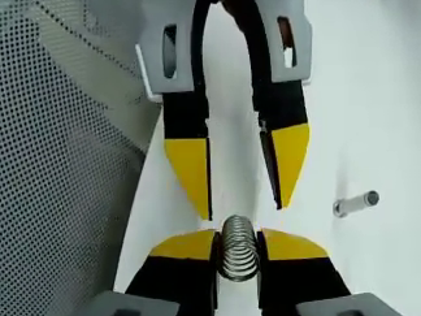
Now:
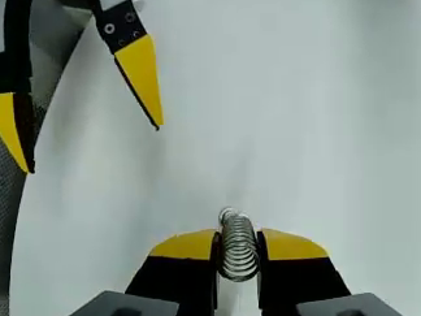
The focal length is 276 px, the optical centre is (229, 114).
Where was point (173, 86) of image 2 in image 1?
hidden
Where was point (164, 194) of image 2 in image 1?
hidden
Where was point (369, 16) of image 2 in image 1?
[414, 38]
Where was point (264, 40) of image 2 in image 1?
[344, 61]
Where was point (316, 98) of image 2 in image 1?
[389, 106]
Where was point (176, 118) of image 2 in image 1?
hidden
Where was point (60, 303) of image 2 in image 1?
hidden
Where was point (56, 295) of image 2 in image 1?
hidden
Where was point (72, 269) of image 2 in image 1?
hidden
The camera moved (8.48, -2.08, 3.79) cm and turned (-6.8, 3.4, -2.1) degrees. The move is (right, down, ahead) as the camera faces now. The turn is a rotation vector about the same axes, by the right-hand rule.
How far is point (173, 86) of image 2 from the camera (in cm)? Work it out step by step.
In image 1: hidden, so can't triangulate
Depth by eye ≈ 23.1 cm
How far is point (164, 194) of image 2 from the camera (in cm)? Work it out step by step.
In image 1: hidden, so can't triangulate
Depth by eye ≈ 20.0 cm
